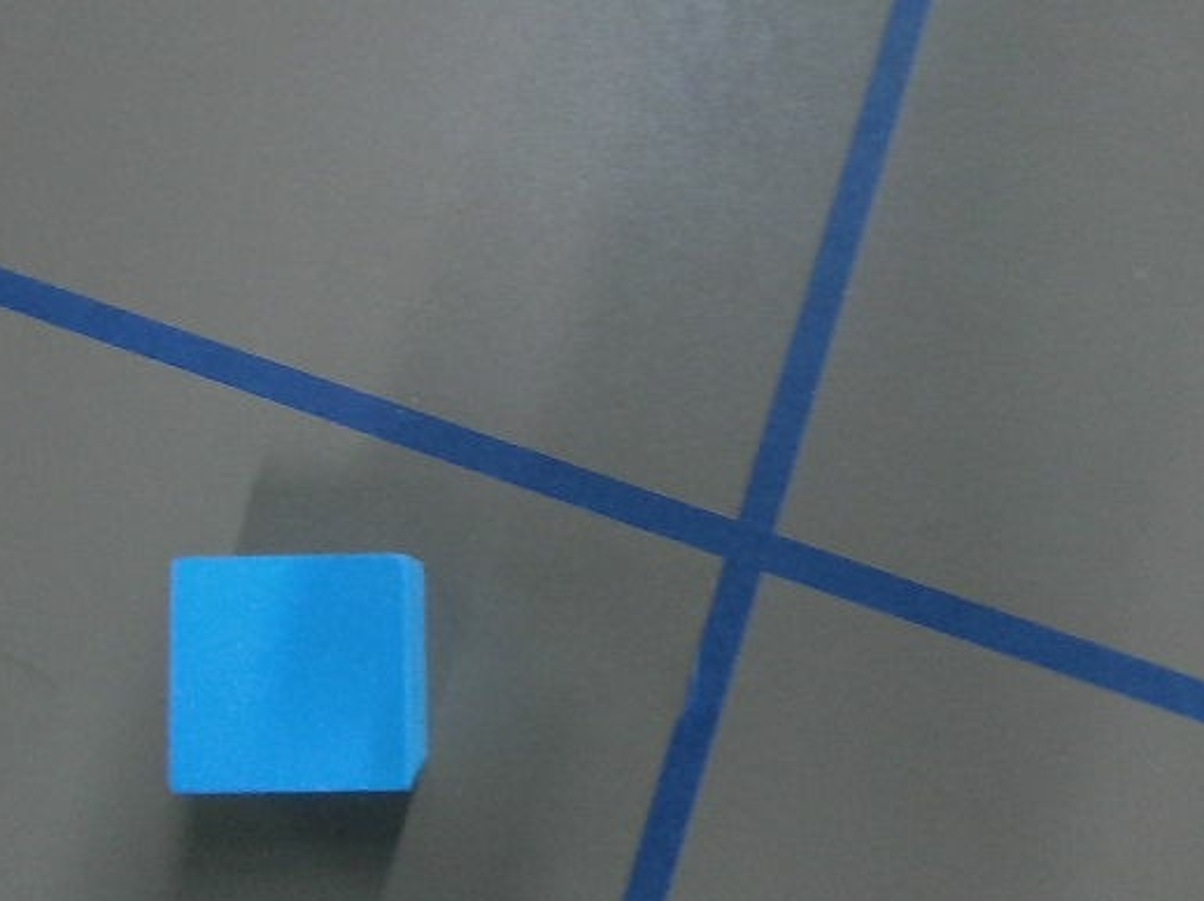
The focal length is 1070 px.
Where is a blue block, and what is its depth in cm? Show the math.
Location: (299, 650)
Opposite edges: (296, 557), (296, 790)
Span in the image = 790 - 557 = 233 px
Real span ≈ 4.7 cm
Distance = focal length * real span / span in the image = 1070 * 4.7 / 233 = 21.6 cm
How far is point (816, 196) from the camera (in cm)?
29.3
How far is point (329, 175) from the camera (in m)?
0.295
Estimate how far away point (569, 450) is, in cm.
28.2
